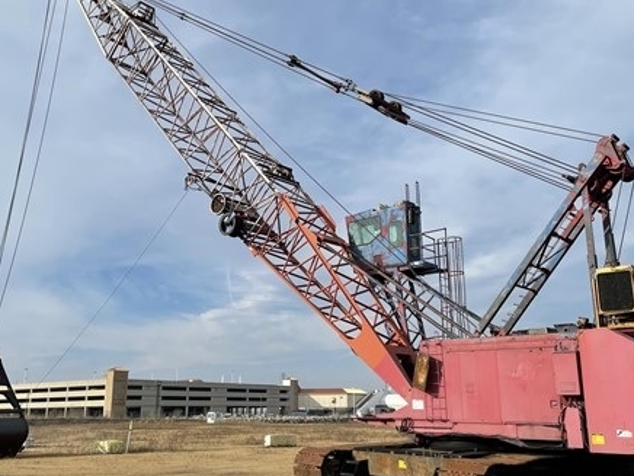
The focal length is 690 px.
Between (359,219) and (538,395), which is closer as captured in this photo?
(538,395)

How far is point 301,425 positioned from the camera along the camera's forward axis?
72.9 metres

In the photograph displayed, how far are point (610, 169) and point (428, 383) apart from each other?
664 cm

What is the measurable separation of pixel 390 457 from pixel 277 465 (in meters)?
9.53

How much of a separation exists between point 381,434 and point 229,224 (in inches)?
1209

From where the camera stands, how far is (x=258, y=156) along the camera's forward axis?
23286 millimetres

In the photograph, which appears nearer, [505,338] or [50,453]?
[505,338]

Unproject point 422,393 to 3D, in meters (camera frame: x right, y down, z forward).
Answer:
(2.38, 3.52, 15.75)

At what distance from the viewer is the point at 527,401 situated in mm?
13985

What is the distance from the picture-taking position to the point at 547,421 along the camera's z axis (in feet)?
44.7

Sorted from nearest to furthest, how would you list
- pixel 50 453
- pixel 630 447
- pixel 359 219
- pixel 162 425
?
pixel 630 447
pixel 359 219
pixel 50 453
pixel 162 425

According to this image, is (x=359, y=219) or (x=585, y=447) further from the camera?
(x=359, y=219)

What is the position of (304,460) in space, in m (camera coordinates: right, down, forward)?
(-0.28, 5.02, 15.68)

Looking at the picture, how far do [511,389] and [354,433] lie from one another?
3875cm

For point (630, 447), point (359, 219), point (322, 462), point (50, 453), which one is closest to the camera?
point (630, 447)

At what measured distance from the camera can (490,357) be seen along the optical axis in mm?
14629

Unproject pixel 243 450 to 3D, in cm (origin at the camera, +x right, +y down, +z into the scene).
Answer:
(-323, 933, 3046)

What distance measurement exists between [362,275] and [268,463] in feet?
26.5

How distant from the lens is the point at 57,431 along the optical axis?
50.8 m

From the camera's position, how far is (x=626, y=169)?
1632cm

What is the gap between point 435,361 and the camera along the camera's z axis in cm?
1570

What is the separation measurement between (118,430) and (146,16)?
40505 mm

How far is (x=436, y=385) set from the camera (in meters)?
15.6
